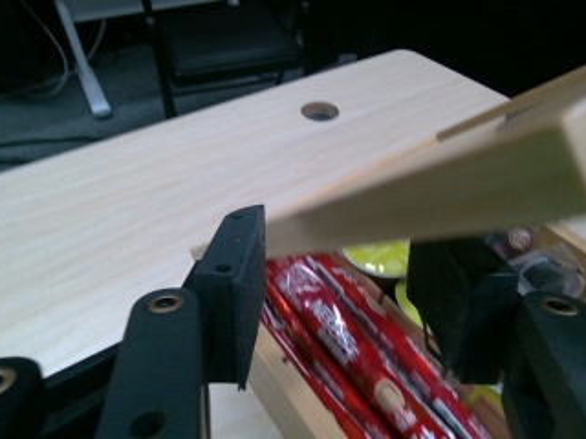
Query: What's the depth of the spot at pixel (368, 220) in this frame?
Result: 0.085 meters
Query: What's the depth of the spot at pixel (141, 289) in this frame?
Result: 0.323 meters
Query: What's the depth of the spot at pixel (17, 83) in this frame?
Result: 1.800 meters
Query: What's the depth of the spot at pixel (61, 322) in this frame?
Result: 0.302 meters
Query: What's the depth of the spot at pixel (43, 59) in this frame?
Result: 1.865 meters
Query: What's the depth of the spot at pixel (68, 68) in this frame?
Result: 1.900 meters
